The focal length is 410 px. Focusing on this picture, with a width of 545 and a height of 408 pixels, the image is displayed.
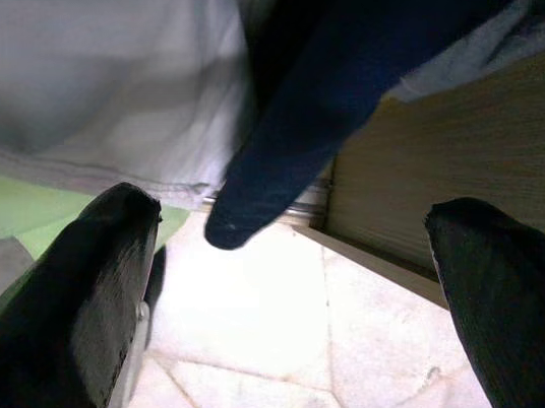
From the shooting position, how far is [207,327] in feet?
2.38

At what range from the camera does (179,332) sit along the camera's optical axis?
71.8cm

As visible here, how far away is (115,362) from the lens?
0.254ft

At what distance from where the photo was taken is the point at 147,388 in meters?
0.72

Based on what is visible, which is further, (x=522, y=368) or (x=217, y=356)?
(x=217, y=356)

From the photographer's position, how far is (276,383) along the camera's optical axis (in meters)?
0.77

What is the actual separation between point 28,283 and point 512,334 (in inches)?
3.16

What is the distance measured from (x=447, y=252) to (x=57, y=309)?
0.261ft

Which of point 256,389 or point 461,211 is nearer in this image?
point 461,211

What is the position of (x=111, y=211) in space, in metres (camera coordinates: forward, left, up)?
(0.080, 0.032, -0.002)

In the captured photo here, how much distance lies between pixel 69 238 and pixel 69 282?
0.042ft

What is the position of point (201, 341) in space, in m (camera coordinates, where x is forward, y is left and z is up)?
(0.728, 0.124, -0.241)

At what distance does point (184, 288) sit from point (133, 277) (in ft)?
2.15

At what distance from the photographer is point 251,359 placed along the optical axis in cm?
75.0

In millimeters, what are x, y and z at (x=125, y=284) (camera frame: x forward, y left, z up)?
(77, 27, -15)

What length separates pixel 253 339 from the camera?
745mm

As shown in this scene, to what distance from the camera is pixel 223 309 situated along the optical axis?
2.386 ft

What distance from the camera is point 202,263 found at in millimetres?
711

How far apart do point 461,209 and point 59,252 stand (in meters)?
0.08

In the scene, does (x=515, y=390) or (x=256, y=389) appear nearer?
(x=515, y=390)
